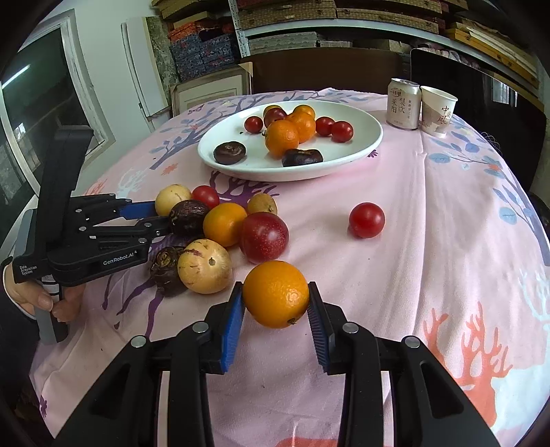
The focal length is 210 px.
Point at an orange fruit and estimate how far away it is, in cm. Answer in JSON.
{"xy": [275, 292], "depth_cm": 10.1}
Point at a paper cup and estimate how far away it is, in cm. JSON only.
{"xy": [436, 112], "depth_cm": 23.4}
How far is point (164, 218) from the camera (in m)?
0.177
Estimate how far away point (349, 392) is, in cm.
4.7
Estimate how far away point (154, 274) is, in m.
0.149
